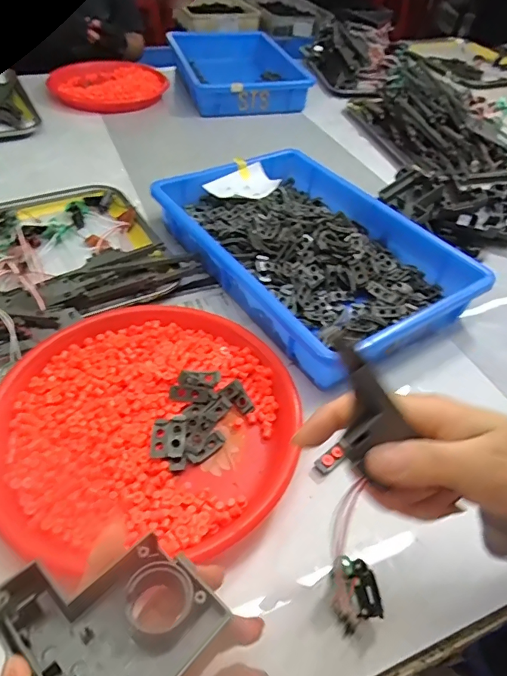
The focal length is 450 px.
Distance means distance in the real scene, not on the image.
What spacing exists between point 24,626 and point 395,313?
424 mm

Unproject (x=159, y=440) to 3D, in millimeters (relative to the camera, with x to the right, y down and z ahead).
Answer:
(-79, 86, 379)

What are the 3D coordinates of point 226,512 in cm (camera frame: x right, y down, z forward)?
(-2.1, 13.4, 34.8)

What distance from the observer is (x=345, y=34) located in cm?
106.4

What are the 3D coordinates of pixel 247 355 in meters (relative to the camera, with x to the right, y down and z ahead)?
(-0.006, 0.017, 0.444)

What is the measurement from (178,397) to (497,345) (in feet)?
1.172

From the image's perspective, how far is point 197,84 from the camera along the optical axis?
90.7cm

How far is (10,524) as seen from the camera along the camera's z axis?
0.312 meters

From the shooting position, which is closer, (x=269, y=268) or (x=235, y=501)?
(x=235, y=501)

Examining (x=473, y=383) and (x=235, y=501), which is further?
(x=473, y=383)

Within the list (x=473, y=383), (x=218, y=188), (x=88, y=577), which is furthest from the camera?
(x=218, y=188)

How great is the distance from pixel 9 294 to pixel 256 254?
0.885 feet

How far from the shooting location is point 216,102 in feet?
2.984

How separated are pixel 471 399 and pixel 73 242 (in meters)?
0.512

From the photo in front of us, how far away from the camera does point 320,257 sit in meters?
0.549

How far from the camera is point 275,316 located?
45.1cm

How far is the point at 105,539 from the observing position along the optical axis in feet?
0.783

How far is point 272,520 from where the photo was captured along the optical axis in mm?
347

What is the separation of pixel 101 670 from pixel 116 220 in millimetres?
530

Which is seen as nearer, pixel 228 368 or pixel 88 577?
pixel 88 577

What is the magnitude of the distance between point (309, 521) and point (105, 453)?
0.563 ft

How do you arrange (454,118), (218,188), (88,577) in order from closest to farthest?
1. (88,577)
2. (218,188)
3. (454,118)

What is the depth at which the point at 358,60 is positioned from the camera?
1.047 m
